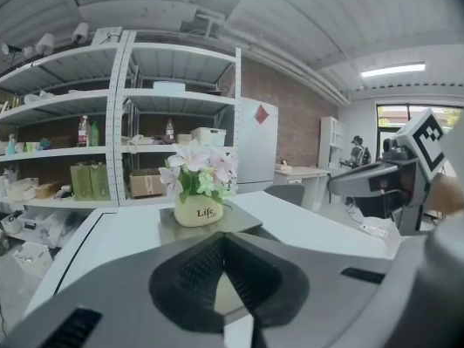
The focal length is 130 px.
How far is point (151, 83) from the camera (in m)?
1.299
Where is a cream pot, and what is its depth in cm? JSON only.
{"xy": [198, 211], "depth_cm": 28.6}
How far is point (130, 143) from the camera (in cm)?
86.0
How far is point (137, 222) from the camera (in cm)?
36.3
